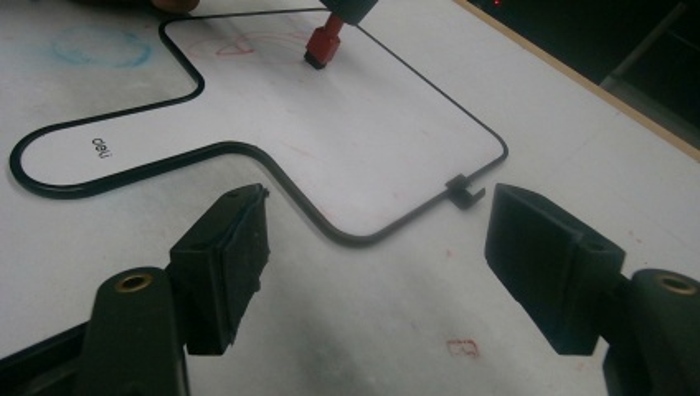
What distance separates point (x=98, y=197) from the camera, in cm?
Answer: Estimated at 14.5 cm.
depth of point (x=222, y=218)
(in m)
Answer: About 0.079 m from the camera.
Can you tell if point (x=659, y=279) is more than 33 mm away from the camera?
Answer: Yes
